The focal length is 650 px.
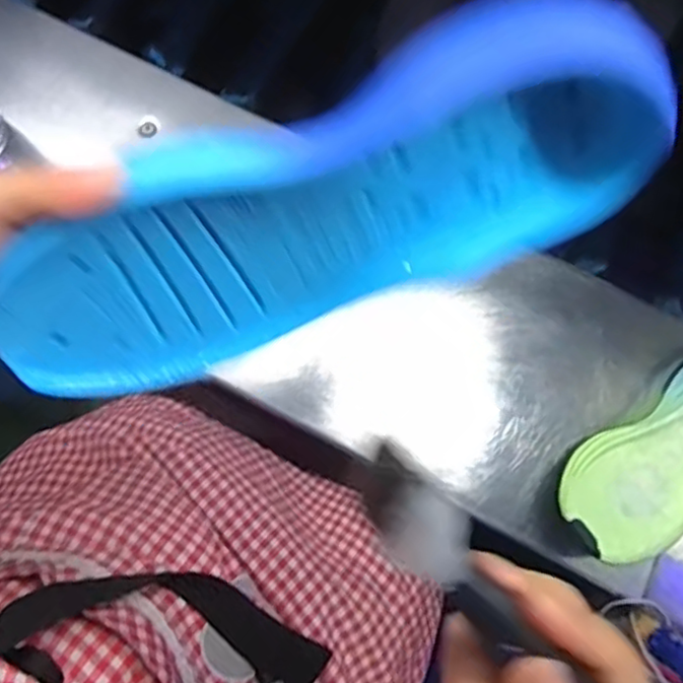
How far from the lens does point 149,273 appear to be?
0.24 meters

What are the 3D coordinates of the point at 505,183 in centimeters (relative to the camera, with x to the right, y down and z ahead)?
(5.9, -6.0, 24.2)

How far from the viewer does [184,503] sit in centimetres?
50.1

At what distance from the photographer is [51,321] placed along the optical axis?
23.5 centimetres

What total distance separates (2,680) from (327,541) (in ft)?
0.99

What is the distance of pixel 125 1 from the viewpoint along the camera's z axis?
65.1 cm

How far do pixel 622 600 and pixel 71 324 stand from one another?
514 mm

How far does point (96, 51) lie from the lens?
58.9cm

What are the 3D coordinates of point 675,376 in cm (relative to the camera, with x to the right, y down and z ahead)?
(28.3, 2.4, 60.6)

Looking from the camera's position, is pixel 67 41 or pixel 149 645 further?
pixel 67 41

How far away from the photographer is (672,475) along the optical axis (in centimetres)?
57.8

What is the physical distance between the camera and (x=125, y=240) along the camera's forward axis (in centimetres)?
22.7

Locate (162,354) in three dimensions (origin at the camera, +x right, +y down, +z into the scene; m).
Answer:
(-0.076, 0.005, 0.265)

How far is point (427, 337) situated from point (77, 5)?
1.695 ft

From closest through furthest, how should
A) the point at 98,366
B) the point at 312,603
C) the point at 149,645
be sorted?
1. the point at 98,366
2. the point at 149,645
3. the point at 312,603

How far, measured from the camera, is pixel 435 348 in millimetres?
593

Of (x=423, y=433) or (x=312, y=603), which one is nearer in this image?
(x=312, y=603)

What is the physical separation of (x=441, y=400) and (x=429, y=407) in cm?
1.2

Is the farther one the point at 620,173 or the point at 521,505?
the point at 521,505

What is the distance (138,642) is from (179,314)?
22.4cm

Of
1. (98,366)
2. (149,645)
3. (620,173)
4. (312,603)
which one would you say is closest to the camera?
(620,173)

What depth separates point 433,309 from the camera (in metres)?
0.59

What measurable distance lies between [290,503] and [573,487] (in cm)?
23.3
